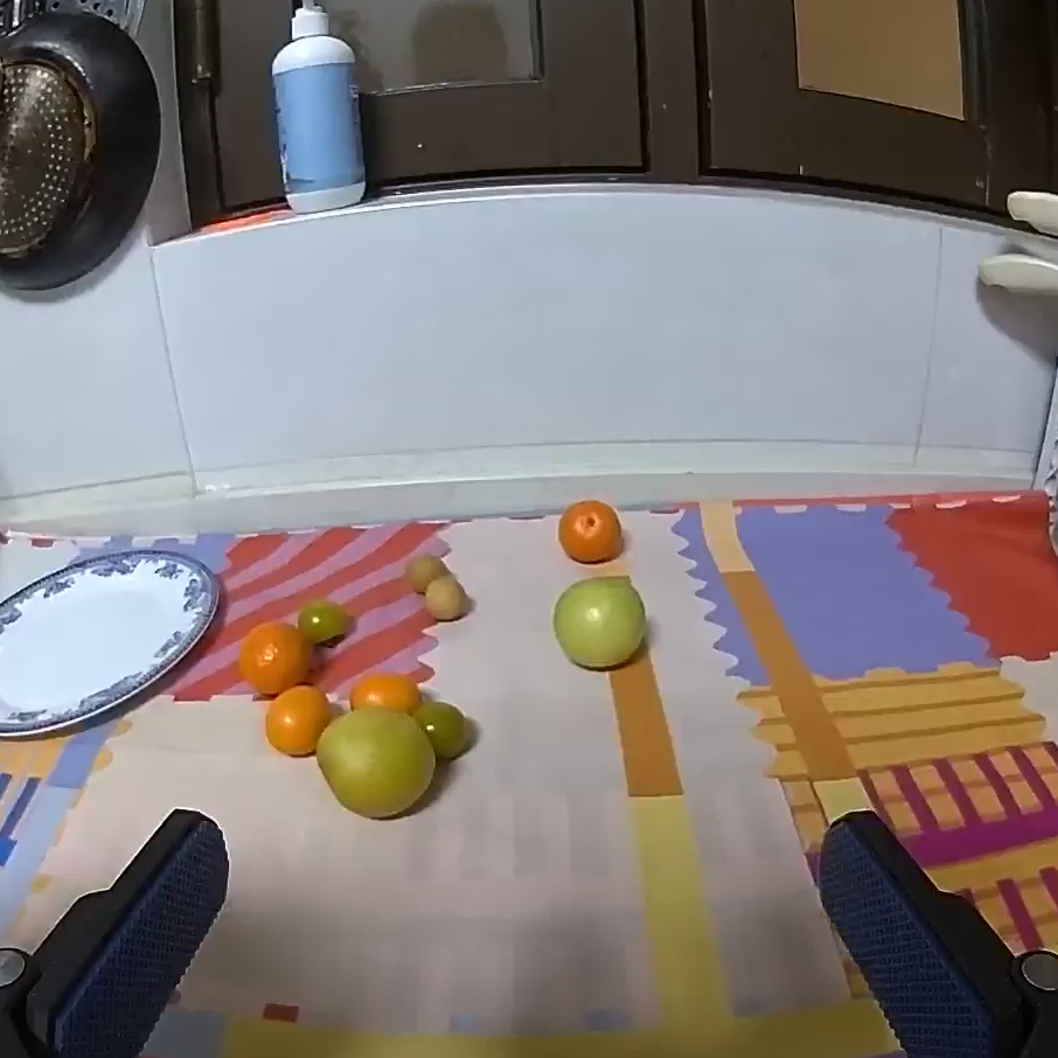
Operator: Where the big green fruit located at (600, 623) is the reference, is the round blue-and-white patterned china plate located at (68, 648) right or left of it in the photo?
[A] left
[B] right
Robot: A
Operator: Is the big green fruit located at (600, 623) under 7 cm across?
[A] Yes
[B] No
Robot: A
